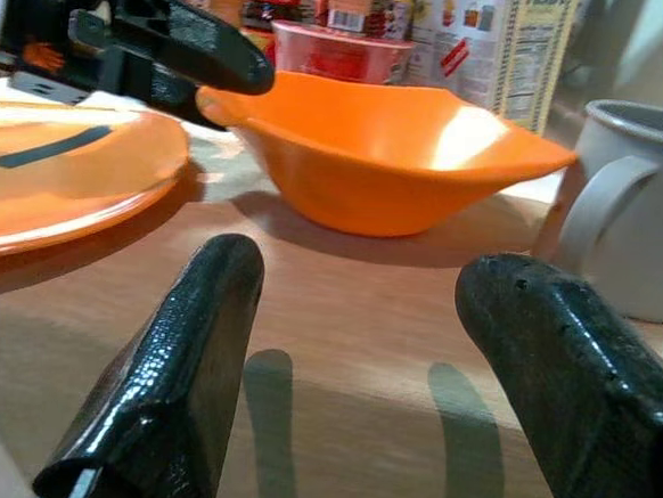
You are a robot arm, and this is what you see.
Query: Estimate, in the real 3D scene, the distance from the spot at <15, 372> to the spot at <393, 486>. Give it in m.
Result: 0.139 m
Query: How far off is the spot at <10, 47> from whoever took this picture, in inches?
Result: 7.5 in
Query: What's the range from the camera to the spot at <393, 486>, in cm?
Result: 15.6 cm
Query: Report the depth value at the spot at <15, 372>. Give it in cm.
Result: 16.5 cm
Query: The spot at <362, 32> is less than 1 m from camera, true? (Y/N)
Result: Y
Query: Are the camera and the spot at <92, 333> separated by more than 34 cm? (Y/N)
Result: N
